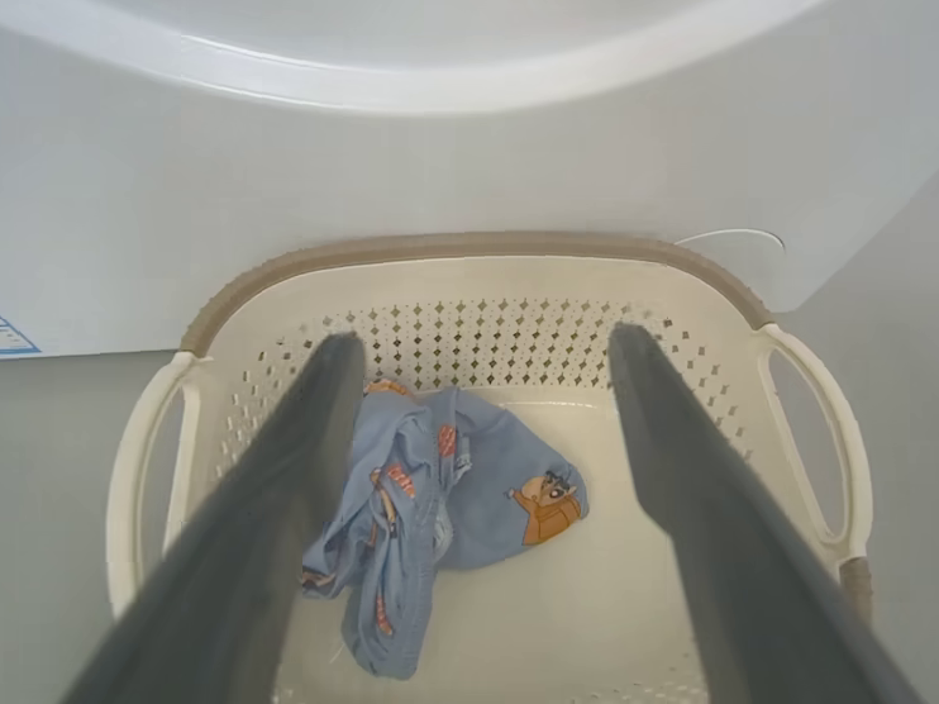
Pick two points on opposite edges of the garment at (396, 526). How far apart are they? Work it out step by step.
Actual size: about 16.0 cm
Opposite edges: (318, 598), (516, 417)
Size in the image = sqrt((516 - 318)^2 + (598 - 417)^2) = 268 px
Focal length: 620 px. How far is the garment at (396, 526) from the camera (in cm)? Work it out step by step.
Depth = focal length * actual size / size in the image = 620 * 16.0 / 268 = 37.0 cm
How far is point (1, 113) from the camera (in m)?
0.233
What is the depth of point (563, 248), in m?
0.343
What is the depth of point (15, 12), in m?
0.207
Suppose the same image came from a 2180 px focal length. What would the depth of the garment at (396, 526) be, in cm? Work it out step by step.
Depth = focal length * actual size / size in the image = 2180 * 16.0 / 268 = 130.1 cm
